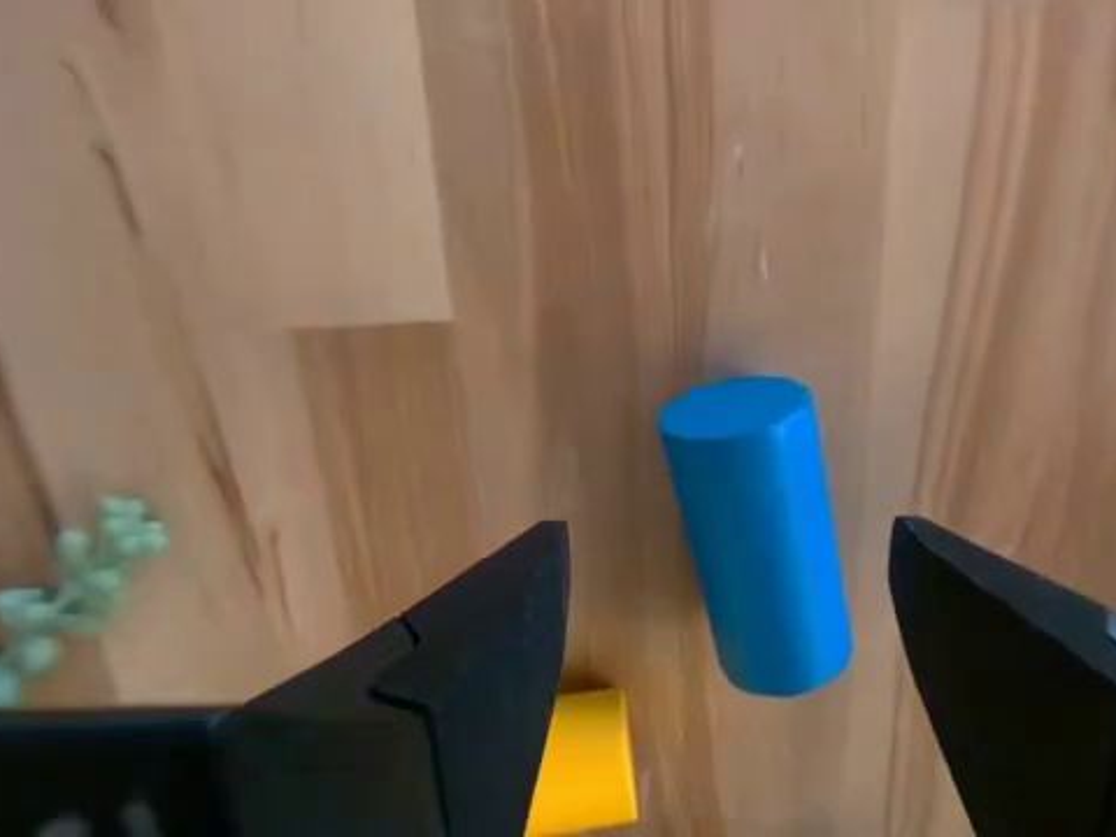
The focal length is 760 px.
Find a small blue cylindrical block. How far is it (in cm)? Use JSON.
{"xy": [756, 535], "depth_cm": 14.3}
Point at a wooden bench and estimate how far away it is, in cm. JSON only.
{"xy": [259, 189], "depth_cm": 13.9}
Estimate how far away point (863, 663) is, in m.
0.194
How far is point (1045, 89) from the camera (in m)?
0.148
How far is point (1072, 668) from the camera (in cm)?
6.5
